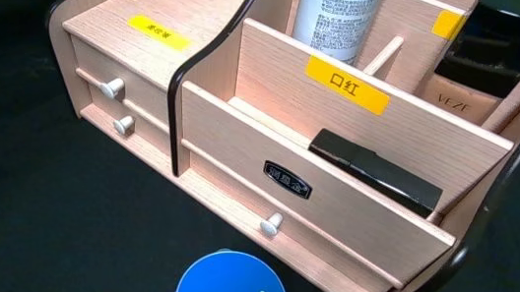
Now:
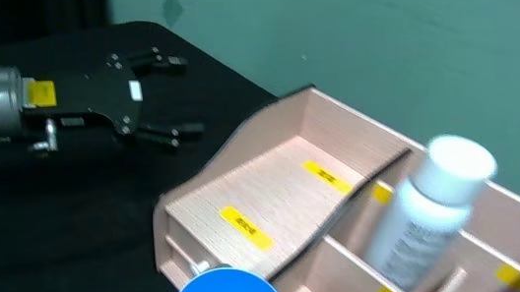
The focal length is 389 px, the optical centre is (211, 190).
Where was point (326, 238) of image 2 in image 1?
[247, 20]
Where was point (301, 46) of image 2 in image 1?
out of view
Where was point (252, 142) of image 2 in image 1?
out of view
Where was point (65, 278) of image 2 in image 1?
out of view
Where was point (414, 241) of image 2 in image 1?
out of view
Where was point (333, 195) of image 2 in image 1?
out of view
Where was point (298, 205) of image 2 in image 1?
[220, 8]
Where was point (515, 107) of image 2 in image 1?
out of view
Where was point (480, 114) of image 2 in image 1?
out of view
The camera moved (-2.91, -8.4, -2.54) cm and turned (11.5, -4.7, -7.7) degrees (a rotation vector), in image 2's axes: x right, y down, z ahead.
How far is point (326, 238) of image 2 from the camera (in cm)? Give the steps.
In image 1: (247, 20)
Lens distortion: small
With the camera's turn undone = (247, 20) rotated by (-11.5, 4.7, 7.7) degrees = (293, 113)
Shift in y = 113 − 238 = -125 px
Pixels from centre = 113 − 190 = -77 px
Depth = (focal length × move down − pixels from centre × move ahead) / shift = (389 × (-8.4) − (-77) × (-2.54)) / (-125) = (-3267.6 − 195.58) / (-125) = -3463.18 / (-125) = 27.7 cm
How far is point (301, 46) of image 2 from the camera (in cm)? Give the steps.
In image 1: out of view, so can't triangulate
Depth ≈ 55.4 cm
